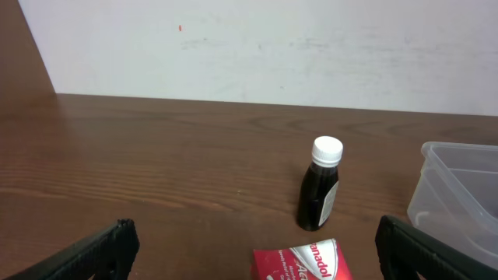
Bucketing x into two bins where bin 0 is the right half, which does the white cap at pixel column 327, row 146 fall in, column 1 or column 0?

column 0

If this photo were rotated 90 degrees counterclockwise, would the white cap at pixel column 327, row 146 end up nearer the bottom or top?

top

